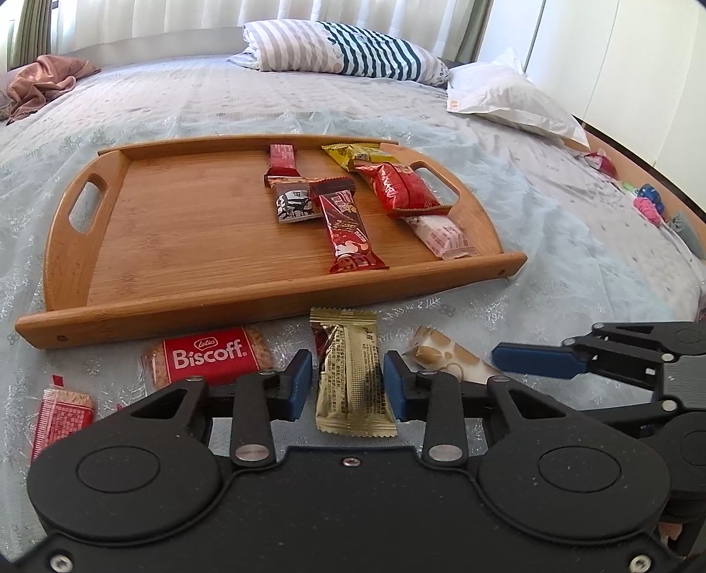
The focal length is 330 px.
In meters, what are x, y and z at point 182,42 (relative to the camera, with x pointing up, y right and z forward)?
(1.061, -0.765, 1.050)

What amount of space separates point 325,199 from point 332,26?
4.283 feet

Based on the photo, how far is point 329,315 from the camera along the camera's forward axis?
0.587 ft

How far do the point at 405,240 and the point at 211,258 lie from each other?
14.9 centimetres

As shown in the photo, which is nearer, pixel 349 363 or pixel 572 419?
pixel 572 419

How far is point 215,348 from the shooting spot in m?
0.154

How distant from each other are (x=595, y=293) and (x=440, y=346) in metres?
0.230

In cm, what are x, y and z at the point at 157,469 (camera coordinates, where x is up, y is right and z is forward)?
(-3.7, -3.8, 4.8)

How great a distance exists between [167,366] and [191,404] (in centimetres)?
7.9

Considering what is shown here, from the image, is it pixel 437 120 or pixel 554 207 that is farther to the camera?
pixel 437 120

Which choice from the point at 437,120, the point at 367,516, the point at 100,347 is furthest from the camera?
the point at 437,120

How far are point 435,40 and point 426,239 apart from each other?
70.22 inches

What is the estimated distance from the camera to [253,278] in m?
0.198

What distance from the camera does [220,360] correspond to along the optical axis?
0.149m

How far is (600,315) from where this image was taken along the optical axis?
0.813 ft

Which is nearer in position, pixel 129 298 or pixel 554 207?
pixel 129 298

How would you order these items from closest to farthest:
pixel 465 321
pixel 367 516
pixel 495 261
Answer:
pixel 367 516 → pixel 465 321 → pixel 495 261

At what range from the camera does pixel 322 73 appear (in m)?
0.996

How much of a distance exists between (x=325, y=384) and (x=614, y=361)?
149mm

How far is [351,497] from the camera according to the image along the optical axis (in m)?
0.048

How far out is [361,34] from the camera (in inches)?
43.80

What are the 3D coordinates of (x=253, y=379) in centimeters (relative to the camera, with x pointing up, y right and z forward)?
(-3.1, -3.0, 9.5)

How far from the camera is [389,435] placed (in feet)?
0.428
